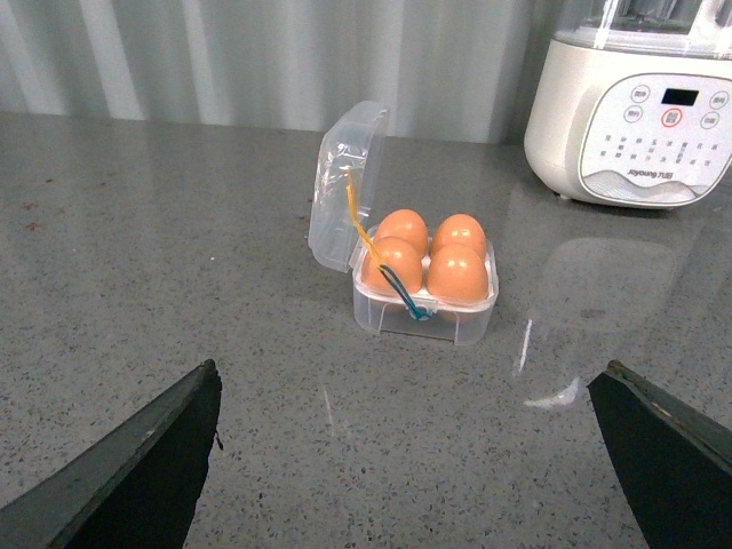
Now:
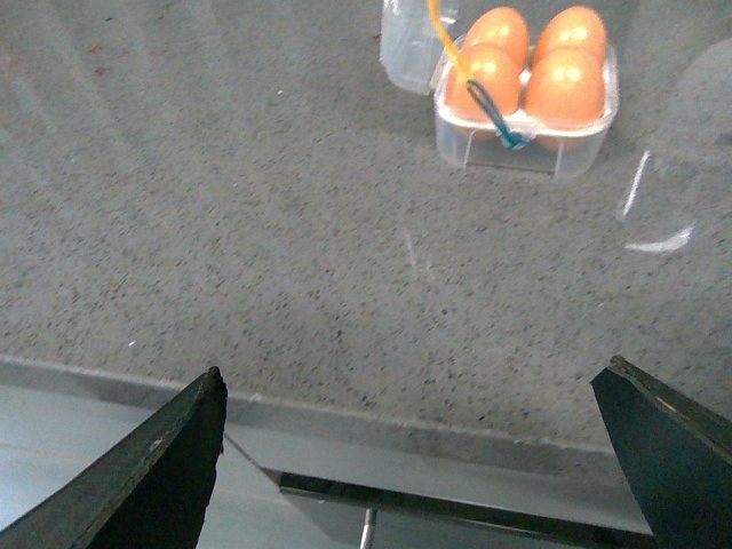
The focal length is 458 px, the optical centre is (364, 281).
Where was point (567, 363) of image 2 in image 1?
[476, 518]
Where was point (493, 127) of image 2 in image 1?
[402, 302]
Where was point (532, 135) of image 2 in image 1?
[434, 310]
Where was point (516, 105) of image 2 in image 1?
[420, 285]
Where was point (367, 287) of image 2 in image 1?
[289, 447]
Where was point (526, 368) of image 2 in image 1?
[440, 526]
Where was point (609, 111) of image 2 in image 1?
[492, 293]
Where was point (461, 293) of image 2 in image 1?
[378, 452]
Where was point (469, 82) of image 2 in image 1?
[381, 266]
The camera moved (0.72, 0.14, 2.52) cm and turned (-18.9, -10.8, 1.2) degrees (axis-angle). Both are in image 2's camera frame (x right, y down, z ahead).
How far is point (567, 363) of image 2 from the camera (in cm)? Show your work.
Same point in image 1: (476, 518)
Lens distortion: small
With the camera's turn undone = (476, 518) rotated by (18.9, 10.8, -1.2) degrees = (559, 354)
Shift in y = 354 − 363 = -9 px, too small to triangulate
Depth by eye ≈ 19.2 cm
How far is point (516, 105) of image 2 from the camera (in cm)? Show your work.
Same point in image 1: (420, 285)
Lens distortion: small
With the camera's turn undone = (420, 285) rotated by (18.9, 10.8, -1.2) degrees = (516, 123)
Shift in y = 123 − 105 = 18 px
Pixels from centre = 123 − 281 = -158 px
Depth = (focal length × move down − pixels from centre × move ahead) ÷ shift = (458 × 0.14 − (-158) × 2.52) ÷ 18 = (64.12 − (-398.16)) ÷ 18 = 462.28 ÷ 18 = 25.7 cm
